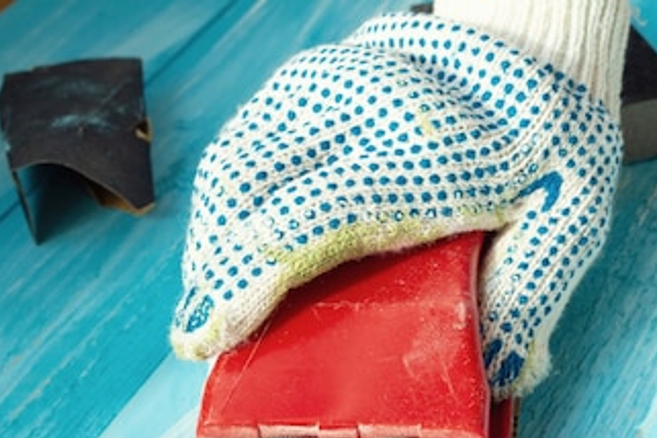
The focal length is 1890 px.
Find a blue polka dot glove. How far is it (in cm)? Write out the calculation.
Location: (404, 183)
Edges: (191, 220), (621, 146)
Apparent size = sqrt((621 - 191)**2 + (220 - 146)**2) = 436 px
Actual size ~ 12.5 cm
Distance from the camera = focal length * actual size / apparent size = 1890 * 12.5 / 436 = 54.2 cm
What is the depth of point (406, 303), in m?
0.529
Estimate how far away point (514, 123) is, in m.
0.551
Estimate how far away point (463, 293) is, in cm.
53.0
